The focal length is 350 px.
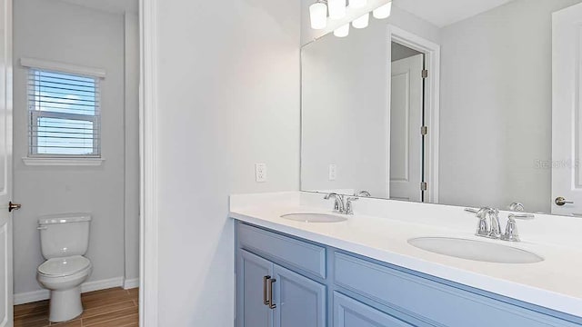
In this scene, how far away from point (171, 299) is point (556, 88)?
6.02 ft

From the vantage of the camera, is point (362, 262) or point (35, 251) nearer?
point (362, 262)

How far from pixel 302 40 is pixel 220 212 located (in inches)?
46.9

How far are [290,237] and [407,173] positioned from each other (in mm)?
635

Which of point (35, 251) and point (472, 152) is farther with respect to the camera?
point (35, 251)

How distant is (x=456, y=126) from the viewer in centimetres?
143

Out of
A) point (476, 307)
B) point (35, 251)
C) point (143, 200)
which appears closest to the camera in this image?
point (476, 307)

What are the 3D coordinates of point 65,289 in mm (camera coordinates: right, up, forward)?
(-1547, -866, 2373)

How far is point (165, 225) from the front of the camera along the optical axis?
1.71m

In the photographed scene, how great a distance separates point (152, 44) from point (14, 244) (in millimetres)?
2103

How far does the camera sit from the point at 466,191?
1.38 metres

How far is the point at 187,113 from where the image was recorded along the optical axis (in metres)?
1.77

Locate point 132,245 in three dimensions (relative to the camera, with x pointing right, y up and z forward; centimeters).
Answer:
(-139, -72, 303)

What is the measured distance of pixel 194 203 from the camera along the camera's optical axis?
1781mm

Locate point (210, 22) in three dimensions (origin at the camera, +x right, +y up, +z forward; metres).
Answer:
(-0.43, 0.76, 1.85)

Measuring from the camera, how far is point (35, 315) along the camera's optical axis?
8.09 feet

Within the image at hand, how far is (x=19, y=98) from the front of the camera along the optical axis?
2.67m

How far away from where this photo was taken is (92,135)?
2994 mm

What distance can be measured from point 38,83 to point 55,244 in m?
1.29

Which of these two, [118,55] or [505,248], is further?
[118,55]

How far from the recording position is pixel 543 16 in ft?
3.91

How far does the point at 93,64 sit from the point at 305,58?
6.42 feet

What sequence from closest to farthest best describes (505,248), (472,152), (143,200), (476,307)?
(476,307) → (505,248) → (472,152) → (143,200)
